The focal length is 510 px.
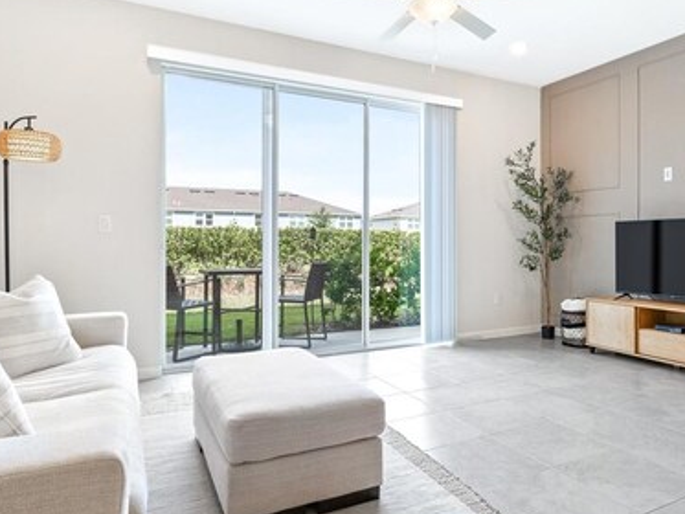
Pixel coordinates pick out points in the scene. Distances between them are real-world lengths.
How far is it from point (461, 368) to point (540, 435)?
1.54 meters

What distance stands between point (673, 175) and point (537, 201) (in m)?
1.47

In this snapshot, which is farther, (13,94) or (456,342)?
(456,342)

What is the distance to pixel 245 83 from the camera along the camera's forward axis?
14.8ft

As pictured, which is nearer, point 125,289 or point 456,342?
point 125,289

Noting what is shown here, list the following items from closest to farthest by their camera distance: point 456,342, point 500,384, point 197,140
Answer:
point 500,384
point 197,140
point 456,342

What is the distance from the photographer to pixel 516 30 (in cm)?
407

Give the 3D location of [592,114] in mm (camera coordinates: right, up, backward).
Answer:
(2618, 1491, -4925)

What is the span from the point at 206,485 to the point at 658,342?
352 centimetres

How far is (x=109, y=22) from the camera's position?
3.99m

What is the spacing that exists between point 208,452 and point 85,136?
2710 mm

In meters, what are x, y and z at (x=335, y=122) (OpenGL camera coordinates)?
(-0.04, 1.29, -4.89)

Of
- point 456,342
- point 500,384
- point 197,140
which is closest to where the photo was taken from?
point 500,384

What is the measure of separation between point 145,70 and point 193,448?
2.85 metres

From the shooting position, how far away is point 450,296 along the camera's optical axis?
5.19 metres

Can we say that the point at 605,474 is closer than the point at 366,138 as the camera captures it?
Yes

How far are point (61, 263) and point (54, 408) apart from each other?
2210mm

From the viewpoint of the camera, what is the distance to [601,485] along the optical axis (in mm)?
2028

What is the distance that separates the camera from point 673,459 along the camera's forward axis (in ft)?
7.24

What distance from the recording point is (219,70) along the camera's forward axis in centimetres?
438

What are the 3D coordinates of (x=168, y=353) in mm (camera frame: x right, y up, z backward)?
(-1399, -796, -4492)

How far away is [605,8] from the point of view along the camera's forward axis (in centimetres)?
358

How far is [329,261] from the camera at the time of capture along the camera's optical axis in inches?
194
